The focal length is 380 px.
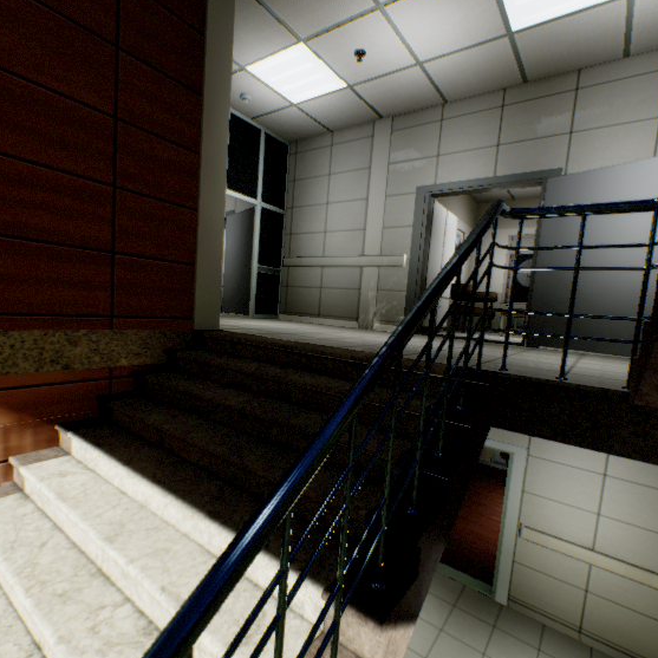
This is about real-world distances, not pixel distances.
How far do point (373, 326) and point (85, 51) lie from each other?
15.1ft

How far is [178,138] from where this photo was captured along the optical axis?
11.0 feet

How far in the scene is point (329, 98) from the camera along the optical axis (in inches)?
220

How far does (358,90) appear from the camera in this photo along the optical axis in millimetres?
5337

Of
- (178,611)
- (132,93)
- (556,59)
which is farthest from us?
(556,59)

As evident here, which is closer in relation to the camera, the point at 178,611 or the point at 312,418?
the point at 178,611

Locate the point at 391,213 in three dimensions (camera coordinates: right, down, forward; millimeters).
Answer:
(979, -1800, 6005)

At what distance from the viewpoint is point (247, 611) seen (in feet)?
4.61

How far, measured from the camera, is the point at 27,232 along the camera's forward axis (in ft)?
8.35

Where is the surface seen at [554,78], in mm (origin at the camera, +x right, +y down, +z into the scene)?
(2739, -3029, 4732)

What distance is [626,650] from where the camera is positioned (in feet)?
13.8

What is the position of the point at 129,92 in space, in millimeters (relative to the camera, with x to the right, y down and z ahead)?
(-1542, -1817, 2998)

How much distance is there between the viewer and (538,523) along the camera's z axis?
4766 mm

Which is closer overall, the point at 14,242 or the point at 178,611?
the point at 178,611

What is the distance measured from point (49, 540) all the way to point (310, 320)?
524 cm

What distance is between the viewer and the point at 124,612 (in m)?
1.56

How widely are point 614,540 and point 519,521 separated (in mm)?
1010

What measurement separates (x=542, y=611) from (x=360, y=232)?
5.91 m

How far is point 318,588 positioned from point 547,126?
219 inches

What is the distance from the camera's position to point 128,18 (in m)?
2.95

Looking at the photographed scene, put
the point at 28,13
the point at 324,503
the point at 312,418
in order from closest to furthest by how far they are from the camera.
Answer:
1. the point at 324,503
2. the point at 312,418
3. the point at 28,13

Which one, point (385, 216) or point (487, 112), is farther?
point (385, 216)

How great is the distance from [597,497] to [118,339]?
17.8 ft
